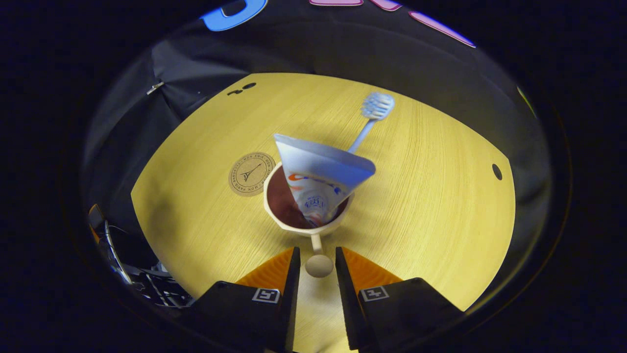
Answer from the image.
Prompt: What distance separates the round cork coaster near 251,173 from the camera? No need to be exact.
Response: 10 in

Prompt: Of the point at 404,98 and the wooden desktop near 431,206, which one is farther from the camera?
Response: the point at 404,98

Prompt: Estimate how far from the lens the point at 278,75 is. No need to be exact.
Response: 17 in

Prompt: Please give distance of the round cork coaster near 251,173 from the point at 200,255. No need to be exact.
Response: 8 in

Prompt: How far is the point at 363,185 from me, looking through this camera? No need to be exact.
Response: 9 in

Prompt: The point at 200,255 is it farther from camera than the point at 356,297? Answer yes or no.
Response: yes

